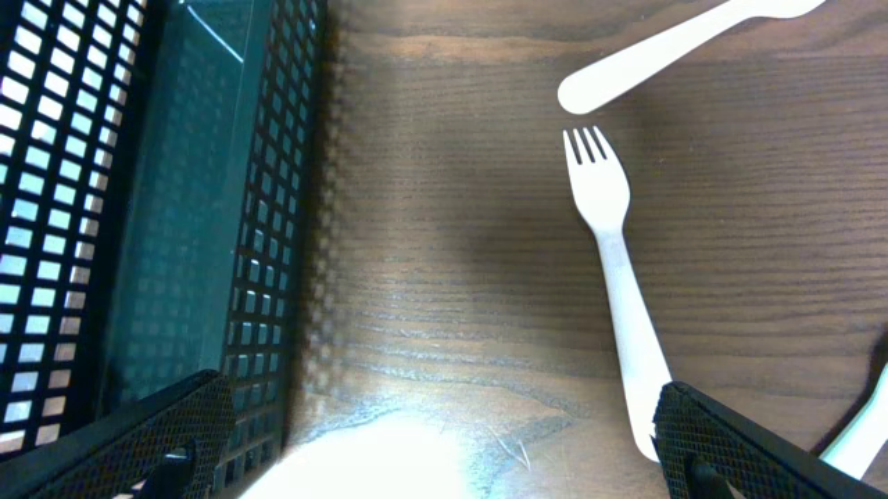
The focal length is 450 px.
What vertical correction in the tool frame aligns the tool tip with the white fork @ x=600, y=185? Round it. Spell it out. One centimetre up.
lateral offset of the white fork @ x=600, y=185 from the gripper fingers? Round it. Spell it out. Eight centimetres right.
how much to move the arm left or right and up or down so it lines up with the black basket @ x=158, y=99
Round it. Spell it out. Sixteen centimetres left and four centimetres up.
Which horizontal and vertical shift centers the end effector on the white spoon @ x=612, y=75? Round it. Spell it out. Nine centimetres right and six centimetres up.
